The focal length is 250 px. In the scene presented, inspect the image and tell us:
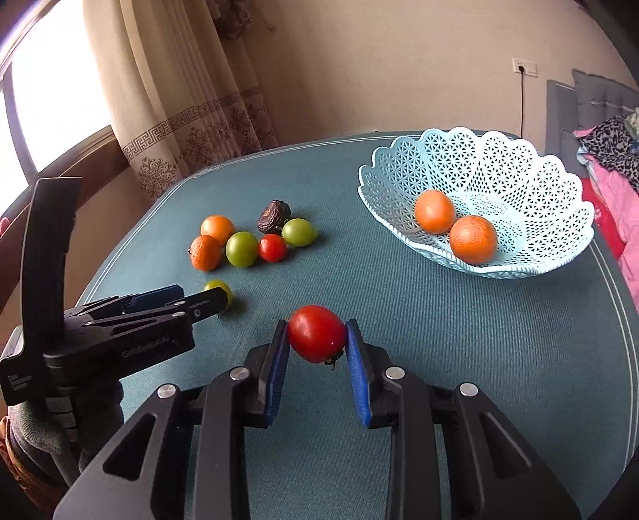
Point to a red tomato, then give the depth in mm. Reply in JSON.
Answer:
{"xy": [316, 334], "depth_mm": 106}

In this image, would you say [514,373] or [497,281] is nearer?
[514,373]

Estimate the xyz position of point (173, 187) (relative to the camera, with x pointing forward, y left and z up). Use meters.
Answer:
(0.498, 0.345, 0.182)

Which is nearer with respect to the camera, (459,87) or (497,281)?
(497,281)

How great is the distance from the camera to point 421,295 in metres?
0.168

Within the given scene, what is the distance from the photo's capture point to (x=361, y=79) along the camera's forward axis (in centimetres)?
101.2

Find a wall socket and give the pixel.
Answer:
[527,65]

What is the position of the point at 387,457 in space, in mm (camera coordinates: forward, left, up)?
(100, -39, -106)

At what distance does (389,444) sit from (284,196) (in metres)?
0.303

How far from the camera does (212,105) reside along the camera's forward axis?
2.522 ft

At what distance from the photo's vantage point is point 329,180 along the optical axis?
0.325 m

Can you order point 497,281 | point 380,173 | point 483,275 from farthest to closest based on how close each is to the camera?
point 380,173 > point 497,281 > point 483,275

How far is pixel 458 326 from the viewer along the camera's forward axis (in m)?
0.141

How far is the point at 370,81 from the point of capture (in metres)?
1.014

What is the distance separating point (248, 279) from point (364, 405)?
180mm

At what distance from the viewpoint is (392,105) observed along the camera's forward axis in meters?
1.081

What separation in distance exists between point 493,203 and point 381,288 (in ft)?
0.513

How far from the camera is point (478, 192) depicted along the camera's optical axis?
22.0 centimetres

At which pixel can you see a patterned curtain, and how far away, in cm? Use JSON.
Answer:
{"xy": [192, 132], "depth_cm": 65.3}

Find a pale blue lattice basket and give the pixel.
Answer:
(519, 168)

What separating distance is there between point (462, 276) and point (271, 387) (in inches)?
6.35

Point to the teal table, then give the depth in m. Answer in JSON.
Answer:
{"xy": [459, 360], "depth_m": 0.125}
